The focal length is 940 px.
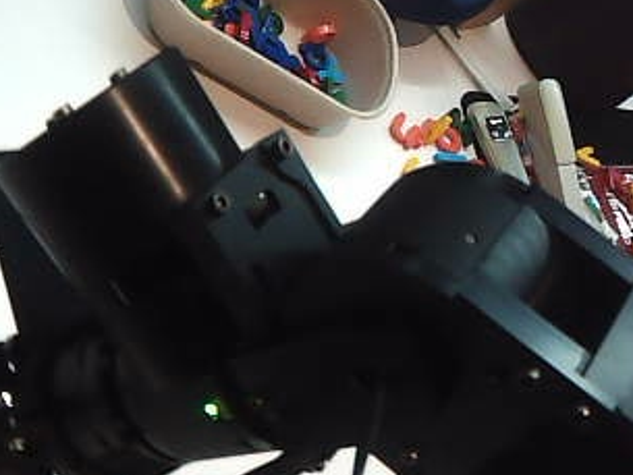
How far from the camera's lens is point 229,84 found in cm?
65.0

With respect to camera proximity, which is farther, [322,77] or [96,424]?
[322,77]

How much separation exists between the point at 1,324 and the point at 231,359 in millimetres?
283

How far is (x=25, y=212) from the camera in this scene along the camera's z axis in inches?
9.58

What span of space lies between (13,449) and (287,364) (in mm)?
144

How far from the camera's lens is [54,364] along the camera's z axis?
30.6 cm

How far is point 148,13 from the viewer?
24.83 inches

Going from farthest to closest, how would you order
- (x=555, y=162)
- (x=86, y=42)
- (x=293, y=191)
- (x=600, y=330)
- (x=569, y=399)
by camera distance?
(x=555, y=162) > (x=86, y=42) > (x=293, y=191) > (x=600, y=330) > (x=569, y=399)

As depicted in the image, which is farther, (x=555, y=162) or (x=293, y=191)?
(x=555, y=162)

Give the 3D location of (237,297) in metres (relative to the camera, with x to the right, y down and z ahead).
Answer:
(-0.019, 0.015, 0.229)

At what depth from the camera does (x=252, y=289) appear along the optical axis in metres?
0.229

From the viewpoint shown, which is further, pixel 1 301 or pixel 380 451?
pixel 1 301

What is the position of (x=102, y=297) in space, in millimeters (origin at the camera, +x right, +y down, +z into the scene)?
(-56, 16, 244)

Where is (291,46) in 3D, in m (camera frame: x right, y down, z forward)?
(-0.019, -0.136, 0.699)

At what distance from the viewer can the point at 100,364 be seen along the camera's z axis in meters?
0.285

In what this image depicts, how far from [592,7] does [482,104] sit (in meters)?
0.141

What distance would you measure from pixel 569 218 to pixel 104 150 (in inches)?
4.33

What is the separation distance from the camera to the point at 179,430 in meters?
0.265

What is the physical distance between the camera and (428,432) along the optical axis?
20.3 centimetres

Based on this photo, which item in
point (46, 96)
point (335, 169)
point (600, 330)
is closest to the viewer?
point (600, 330)

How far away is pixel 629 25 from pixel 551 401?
2.389 ft

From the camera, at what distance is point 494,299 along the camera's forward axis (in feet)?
0.635
